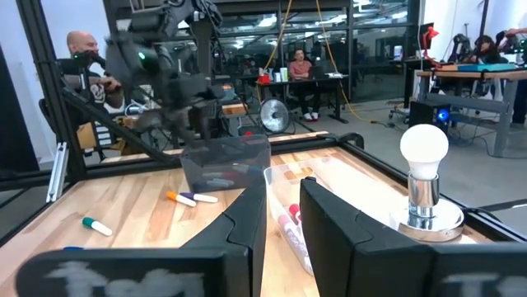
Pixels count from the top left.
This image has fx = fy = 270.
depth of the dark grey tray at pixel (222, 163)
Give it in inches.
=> about 21.8in
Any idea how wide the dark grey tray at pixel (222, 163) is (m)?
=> about 0.112m
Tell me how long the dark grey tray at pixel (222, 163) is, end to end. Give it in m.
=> about 0.177m
